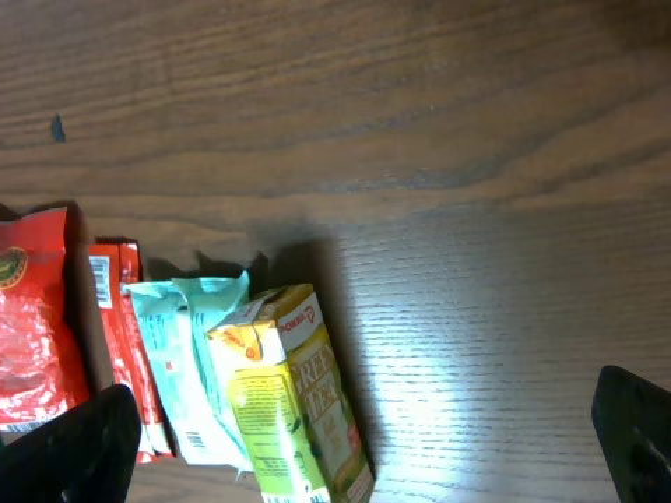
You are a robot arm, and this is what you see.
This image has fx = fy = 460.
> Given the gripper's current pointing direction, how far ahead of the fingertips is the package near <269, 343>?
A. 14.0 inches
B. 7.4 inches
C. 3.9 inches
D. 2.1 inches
C.
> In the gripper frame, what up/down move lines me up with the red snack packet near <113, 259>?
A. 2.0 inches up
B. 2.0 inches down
B.
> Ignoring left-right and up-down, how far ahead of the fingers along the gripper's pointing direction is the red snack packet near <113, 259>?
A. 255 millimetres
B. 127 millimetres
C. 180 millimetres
C.
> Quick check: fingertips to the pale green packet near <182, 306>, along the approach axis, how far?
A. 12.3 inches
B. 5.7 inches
B.
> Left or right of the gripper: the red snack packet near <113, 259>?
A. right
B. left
B.
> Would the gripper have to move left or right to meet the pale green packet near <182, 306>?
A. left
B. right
A.
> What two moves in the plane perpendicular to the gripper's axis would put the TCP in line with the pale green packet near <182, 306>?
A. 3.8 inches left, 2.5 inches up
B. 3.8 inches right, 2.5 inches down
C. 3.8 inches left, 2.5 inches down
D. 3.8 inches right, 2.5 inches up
C.
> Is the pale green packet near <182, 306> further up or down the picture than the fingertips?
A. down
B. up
B.
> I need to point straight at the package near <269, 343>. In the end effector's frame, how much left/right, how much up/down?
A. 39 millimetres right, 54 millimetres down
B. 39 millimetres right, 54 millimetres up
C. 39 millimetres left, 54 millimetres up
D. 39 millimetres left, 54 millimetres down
D.
